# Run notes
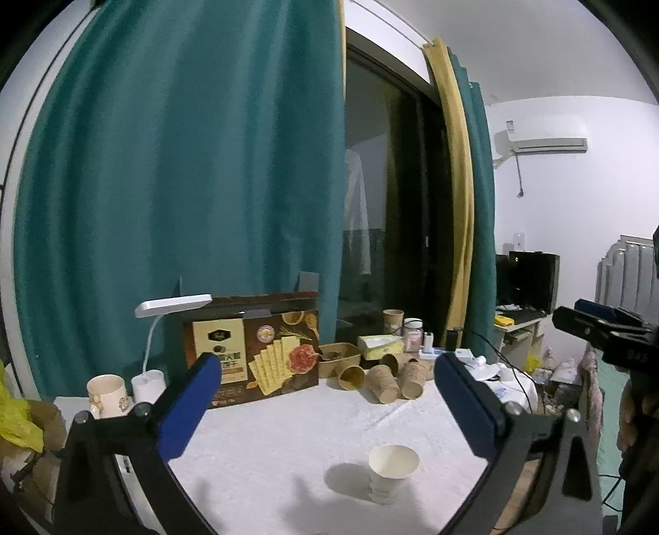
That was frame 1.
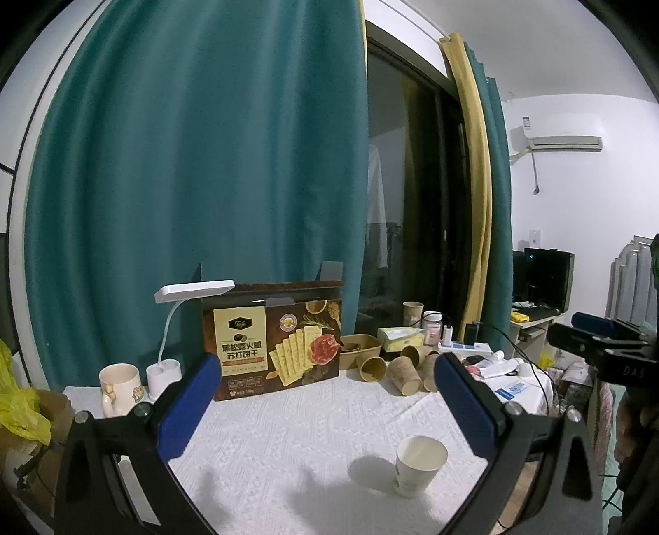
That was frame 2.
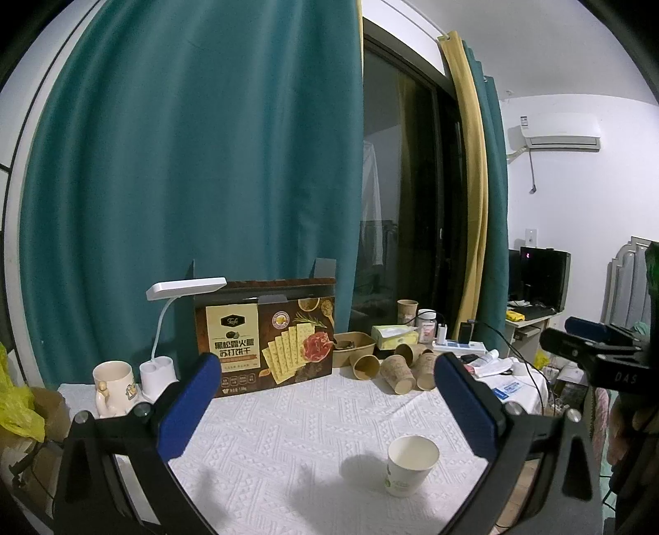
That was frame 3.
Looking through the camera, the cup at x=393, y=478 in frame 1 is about 24.4 cm away.
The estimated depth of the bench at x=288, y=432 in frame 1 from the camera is 45.1 cm.
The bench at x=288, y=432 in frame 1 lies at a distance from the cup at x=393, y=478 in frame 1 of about 27.2 cm.
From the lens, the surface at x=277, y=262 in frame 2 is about 69.1 cm away.
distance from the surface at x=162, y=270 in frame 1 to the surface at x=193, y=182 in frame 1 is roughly 22.2 cm
